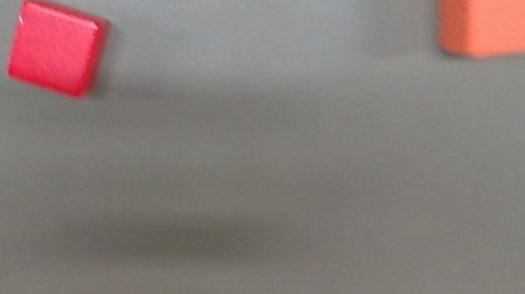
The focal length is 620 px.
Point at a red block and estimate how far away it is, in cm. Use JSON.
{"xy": [56, 40], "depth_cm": 38.8}
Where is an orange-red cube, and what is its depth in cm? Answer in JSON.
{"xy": [495, 10], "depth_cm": 38.1}
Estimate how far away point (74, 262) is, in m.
0.476
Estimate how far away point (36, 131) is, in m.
0.445
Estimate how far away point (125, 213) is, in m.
0.464
